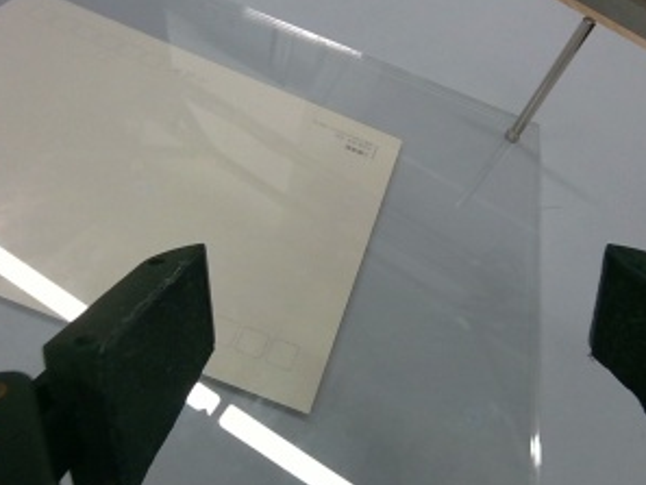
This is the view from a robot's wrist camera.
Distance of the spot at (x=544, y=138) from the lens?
25.1 cm
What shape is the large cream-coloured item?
It is rectangular.
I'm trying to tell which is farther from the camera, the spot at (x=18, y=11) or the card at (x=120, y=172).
the spot at (x=18, y=11)
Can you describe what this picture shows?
A flat cream paper item that looks like an envelope lies by a clear sheet on a pale surface, with dark gripper fingers at the left and right and bright light reflections across the scene.
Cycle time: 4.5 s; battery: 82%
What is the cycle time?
4.5 s
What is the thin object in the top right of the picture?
A metal rod
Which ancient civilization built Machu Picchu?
The Inca
